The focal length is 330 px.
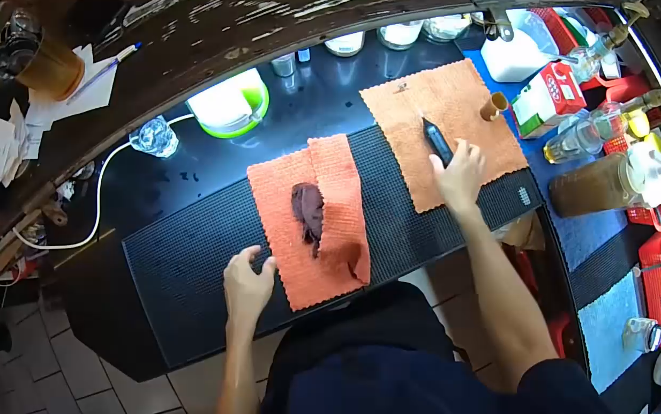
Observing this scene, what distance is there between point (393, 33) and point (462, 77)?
18.8 centimetres

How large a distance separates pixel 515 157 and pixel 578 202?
176 mm

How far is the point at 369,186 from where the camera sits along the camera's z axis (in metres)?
0.640

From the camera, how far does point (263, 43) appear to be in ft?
1.124

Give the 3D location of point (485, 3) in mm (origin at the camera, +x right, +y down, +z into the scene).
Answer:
(213, -291, 361)

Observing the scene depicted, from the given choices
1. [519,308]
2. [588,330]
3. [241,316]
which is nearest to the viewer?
[519,308]

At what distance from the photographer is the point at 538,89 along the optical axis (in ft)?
1.795

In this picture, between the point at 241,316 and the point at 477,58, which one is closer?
the point at 241,316

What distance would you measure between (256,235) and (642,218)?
984mm

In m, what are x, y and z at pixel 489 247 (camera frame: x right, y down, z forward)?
(0.234, 0.056, 0.442)

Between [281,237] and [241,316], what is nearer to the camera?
[241,316]

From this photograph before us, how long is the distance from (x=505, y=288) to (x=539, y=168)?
1.377 ft

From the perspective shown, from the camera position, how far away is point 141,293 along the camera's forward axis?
60.7cm

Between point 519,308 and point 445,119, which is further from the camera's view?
point 445,119

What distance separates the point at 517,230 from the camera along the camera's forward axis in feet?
2.761

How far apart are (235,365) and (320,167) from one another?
395 millimetres

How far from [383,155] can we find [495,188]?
0.261 m

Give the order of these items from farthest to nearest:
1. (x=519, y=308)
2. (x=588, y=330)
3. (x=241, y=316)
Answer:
(x=588, y=330) → (x=241, y=316) → (x=519, y=308)

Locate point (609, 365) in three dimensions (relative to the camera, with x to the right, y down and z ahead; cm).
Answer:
(77.4, 40.7, 58.0)

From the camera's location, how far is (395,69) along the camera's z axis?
0.801 meters

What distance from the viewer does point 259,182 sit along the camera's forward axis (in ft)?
2.118

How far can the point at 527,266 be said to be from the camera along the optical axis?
3.270 ft

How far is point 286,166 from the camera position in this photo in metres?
0.654
